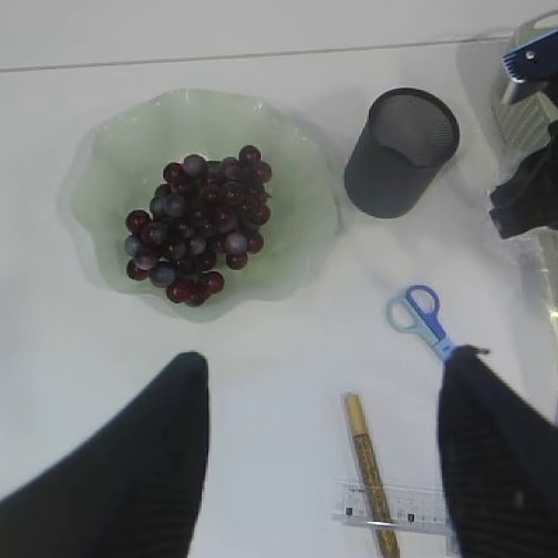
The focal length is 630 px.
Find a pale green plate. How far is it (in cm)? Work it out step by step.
Location: (187, 121)
Edges: (91, 234), (326, 165)
Size in pixels = √((326 - 91)² + (234 - 165)²) = 245 px
Real size ≈ 21.3 cm
Distance from the camera = focal length · real size / size in pixels = 630 · 21.3 / 245 = 54.8 cm
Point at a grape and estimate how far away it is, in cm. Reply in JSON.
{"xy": [138, 217], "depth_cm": 48.8}
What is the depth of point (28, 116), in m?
0.604
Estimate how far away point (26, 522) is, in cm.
6.7
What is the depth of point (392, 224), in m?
0.628
